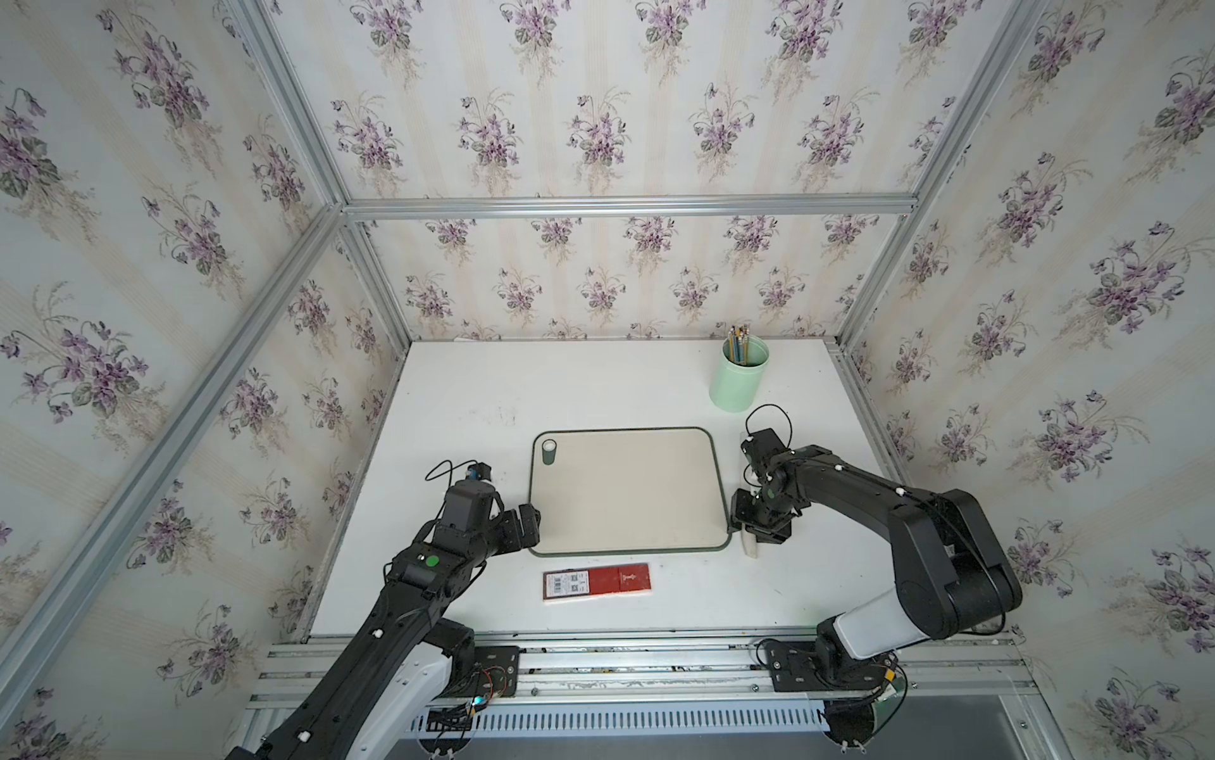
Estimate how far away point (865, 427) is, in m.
1.081
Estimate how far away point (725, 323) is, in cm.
124.9
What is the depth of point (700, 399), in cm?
111.3
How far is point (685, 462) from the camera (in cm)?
99.1
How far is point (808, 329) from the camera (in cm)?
126.9
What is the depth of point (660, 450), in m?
1.006
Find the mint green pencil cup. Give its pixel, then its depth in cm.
(736, 382), 102.8 cm
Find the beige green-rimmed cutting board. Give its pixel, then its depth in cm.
(620, 491), 94.5 cm
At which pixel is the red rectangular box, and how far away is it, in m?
(612, 579), 0.826 m
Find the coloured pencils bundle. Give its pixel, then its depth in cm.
(738, 337), 99.4 cm
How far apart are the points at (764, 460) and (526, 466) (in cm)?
49.2
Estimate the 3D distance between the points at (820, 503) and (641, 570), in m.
0.359
